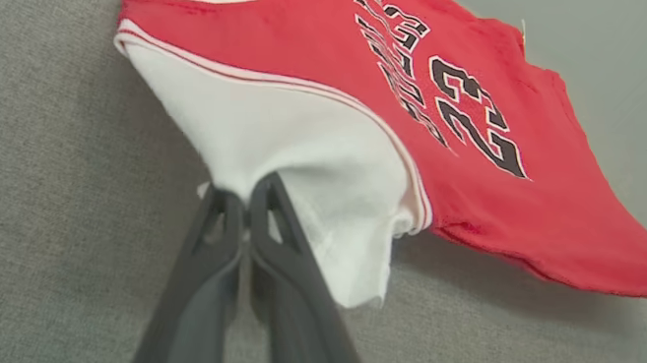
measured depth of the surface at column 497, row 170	34.3cm
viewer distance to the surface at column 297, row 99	18.0cm
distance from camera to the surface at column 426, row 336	26.4cm
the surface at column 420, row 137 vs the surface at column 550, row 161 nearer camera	The surface at column 420, row 137
